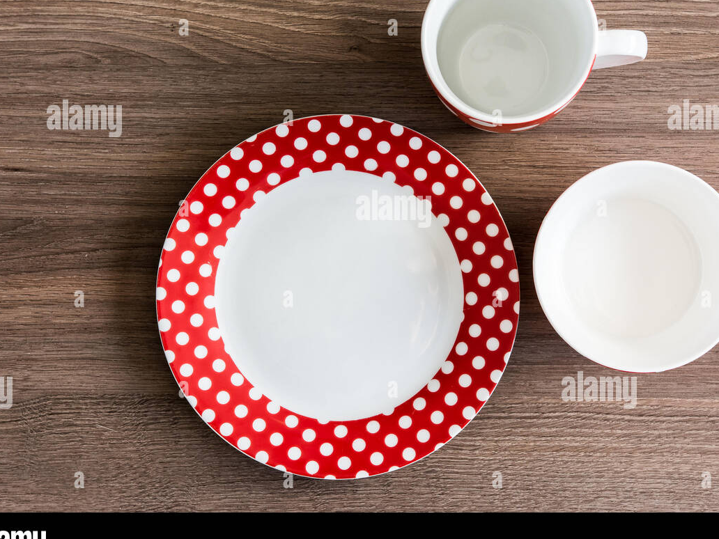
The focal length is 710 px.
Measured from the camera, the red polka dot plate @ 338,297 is 0.390 metres away.
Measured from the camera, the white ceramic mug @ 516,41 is 0.387 metres away.
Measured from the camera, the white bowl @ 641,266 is 0.387 metres away.
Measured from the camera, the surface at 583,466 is 0.400 metres away.
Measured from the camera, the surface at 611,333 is 0.381 metres away.
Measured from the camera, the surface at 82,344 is 0.400 metres away.
